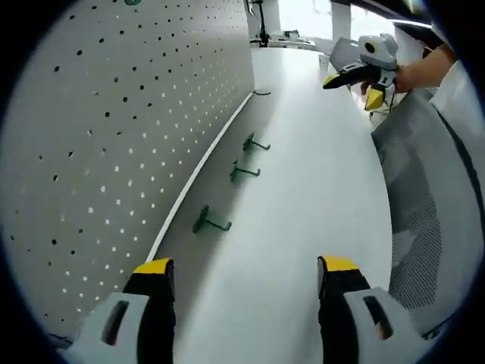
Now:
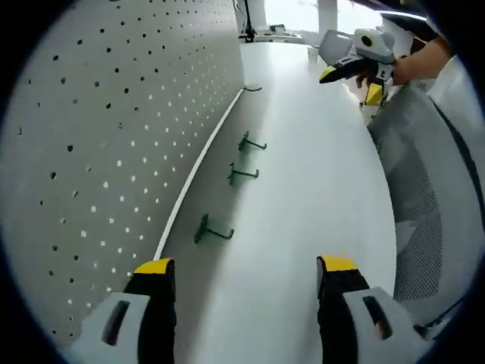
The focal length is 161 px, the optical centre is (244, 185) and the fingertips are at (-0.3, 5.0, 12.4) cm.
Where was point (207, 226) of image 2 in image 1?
[206, 218]
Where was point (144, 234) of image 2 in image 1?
[138, 236]
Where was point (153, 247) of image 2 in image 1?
[147, 247]
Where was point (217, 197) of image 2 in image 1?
[218, 192]
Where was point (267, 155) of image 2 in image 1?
[270, 156]
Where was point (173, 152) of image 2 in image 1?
[171, 159]
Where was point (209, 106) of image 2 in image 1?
[218, 108]
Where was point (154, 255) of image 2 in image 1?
[149, 252]
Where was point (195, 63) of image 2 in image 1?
[206, 66]
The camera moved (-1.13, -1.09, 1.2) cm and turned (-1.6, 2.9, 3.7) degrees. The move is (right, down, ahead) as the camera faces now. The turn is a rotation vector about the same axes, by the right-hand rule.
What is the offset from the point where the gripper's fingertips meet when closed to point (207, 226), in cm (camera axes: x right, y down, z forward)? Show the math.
In image 1: (206, 218)
Lens distortion: small
With the camera's turn undone = (206, 218) rotated by (1.6, -2.9, -3.7) degrees = (200, 216)
Shift in y = 216 - 226 = -10 px
Pixels from centre = 216 - 185 = 31 px
Depth = (focal length * move down - pixels from centre * move ahead) / shift = (161 * (-1.09) - 31 * 1.2) / (-10) = (-175.49 - 37.2) / (-10) = -212.69 / (-10) = 21.3 cm
Right of the camera ≈ -5.1 cm
Down from the camera ≈ 5.7 cm
Offset = (right, down, depth) - fingertips = (-5.1, 5.7, 21.3) - (-0.3, 5.0, 12.4) = (-4.8, 0.7, 8.9) cm
If I closed now, would that point be between the fingertips? no
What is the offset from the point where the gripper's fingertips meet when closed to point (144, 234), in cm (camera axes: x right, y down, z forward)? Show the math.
In image 1: (138, 236)
Lens distortion: too large to triangulate
Depth by eye ≈ 16.3 cm
Right of the camera ≈ -12.4 cm
Down from the camera ≈ 6.1 cm
Offset = (right, down, depth) - fingertips = (-12.4, 6.1, 16.3) - (-0.3, 5.0, 12.4) = (-12.1, 1.1, 3.9) cm
If I closed now, would that point be between the fingertips? no
